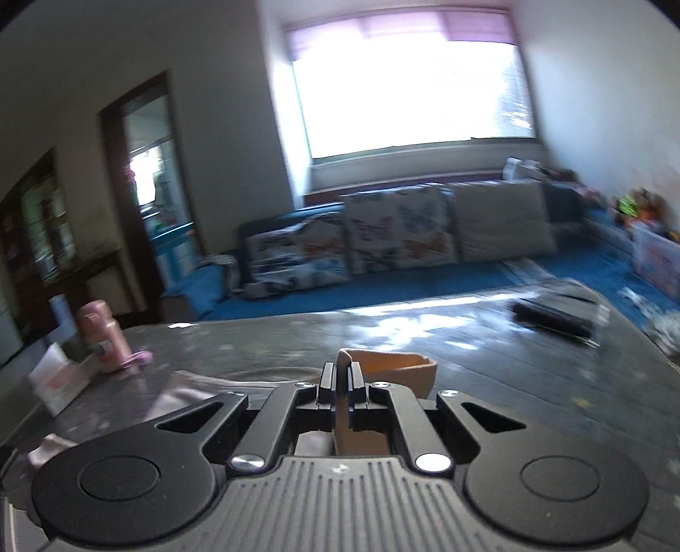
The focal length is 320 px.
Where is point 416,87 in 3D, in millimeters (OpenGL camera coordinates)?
(662, 1801, -2249)

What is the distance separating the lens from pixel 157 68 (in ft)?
5.48

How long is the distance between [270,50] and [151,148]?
2658mm

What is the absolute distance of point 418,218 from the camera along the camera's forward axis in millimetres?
1720

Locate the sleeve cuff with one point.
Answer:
(395, 366)

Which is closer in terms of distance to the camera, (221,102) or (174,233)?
(221,102)

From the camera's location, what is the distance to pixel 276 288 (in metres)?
1.72

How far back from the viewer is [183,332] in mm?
662

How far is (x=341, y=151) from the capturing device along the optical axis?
8.515 ft

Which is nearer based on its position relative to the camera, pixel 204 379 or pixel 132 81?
pixel 204 379

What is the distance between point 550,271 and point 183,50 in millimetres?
2857

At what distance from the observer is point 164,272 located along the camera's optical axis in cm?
309.5

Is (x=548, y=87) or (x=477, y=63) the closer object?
(x=548, y=87)

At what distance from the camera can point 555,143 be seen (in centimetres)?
194.5

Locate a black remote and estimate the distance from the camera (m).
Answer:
(553,316), 0.416 m

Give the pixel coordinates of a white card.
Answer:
[55,378]

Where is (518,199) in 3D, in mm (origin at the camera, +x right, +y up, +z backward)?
(1052, 565, -1593)

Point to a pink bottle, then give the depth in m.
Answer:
(104,338), 0.526 m

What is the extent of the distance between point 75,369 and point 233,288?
1364 millimetres

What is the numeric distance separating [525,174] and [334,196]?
1.34 metres

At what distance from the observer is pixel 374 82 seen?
7.479 feet
